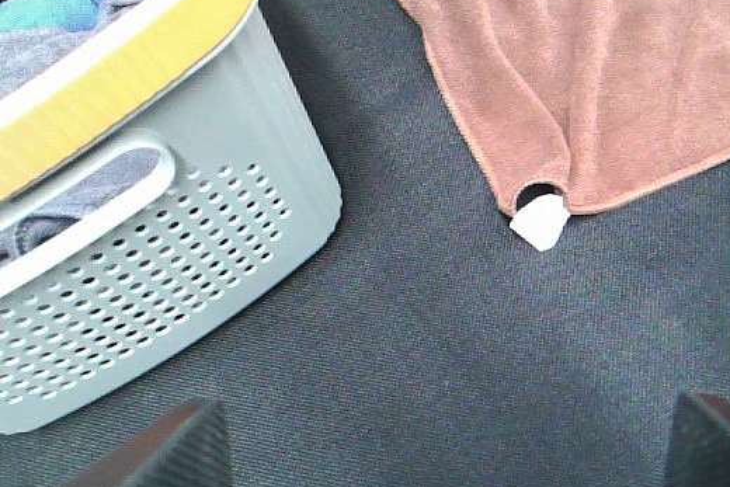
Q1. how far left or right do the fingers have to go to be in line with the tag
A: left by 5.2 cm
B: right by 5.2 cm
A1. B

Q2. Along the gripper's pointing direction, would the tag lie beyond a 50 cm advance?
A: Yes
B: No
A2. B

